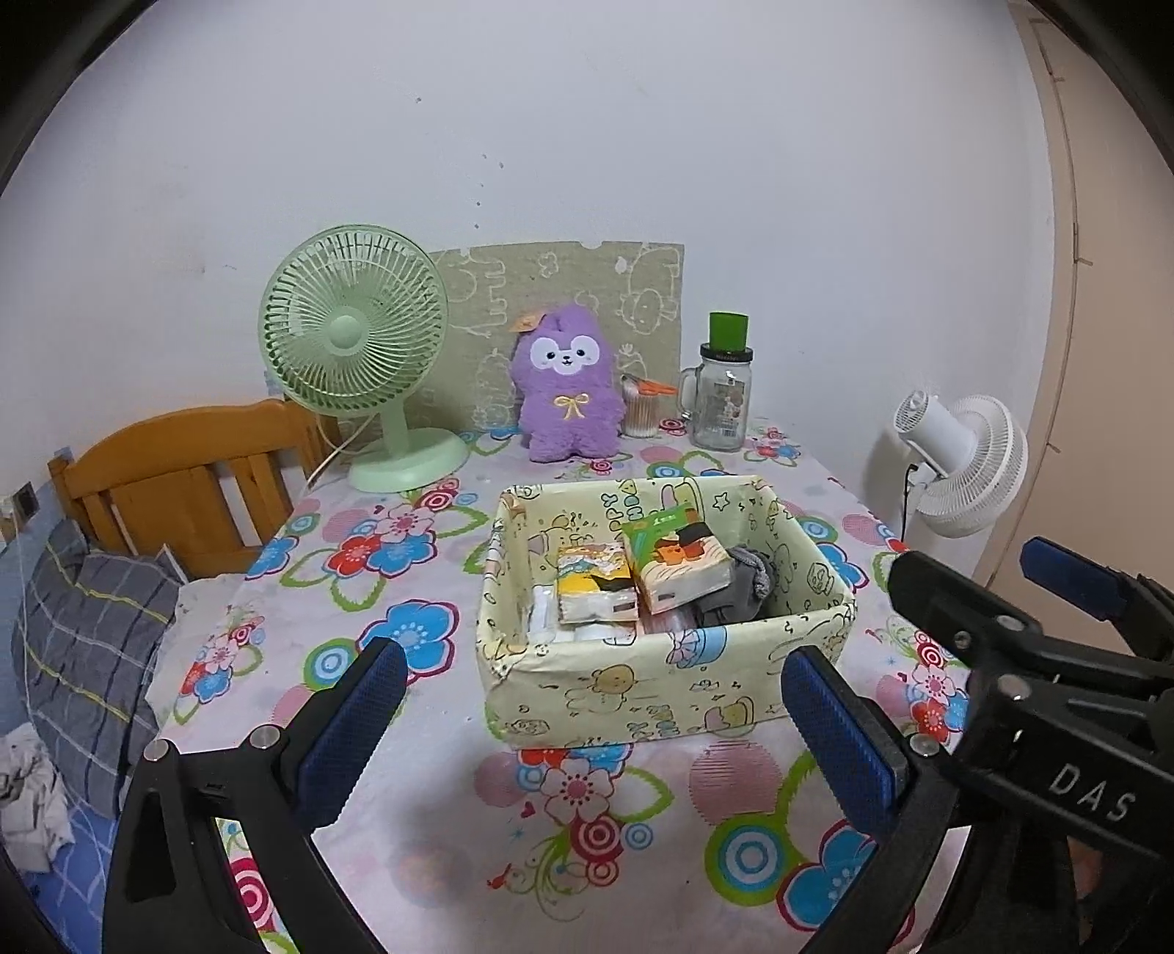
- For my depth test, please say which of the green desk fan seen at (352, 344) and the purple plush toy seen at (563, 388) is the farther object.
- The purple plush toy
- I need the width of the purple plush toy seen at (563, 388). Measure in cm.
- 13 cm
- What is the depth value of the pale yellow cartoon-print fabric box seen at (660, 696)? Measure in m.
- 0.21 m
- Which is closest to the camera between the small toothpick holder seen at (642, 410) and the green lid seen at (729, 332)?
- The green lid
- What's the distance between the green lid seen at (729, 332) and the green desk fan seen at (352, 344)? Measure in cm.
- 44 cm
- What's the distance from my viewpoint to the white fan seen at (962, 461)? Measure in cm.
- 60 cm
